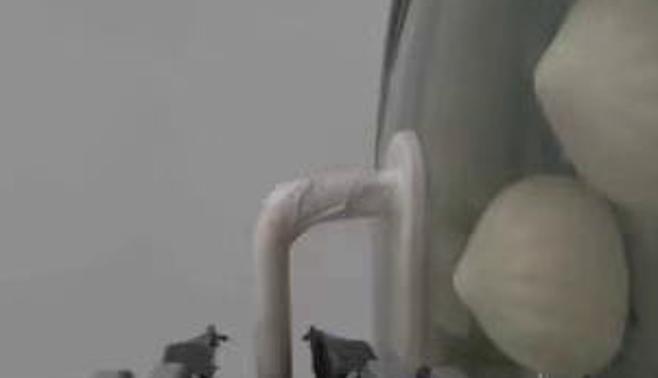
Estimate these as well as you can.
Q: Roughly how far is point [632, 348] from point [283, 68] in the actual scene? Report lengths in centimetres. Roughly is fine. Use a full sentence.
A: The vector from point [632, 348] to point [283, 68] has a length of 35 centimeters.
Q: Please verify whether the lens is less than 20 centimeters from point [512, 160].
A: no
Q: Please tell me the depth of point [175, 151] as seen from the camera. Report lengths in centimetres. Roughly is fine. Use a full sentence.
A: Point [175, 151] lies at roughly 54 centimeters from the camera.
